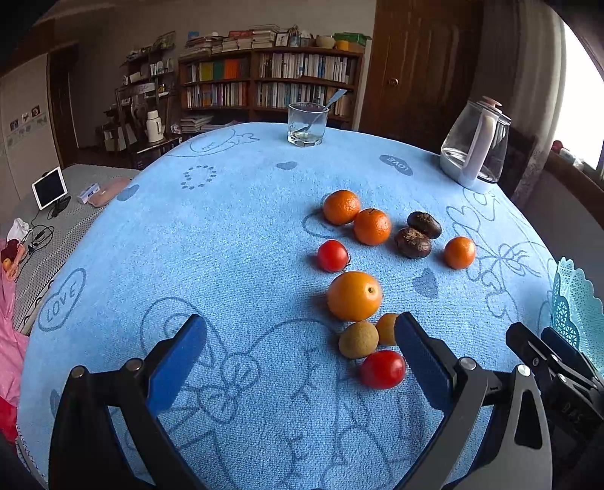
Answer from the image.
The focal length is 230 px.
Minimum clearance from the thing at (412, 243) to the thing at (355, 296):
0.083 m
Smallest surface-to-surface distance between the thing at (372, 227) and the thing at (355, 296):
0.073 m
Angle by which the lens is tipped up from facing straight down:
45 deg
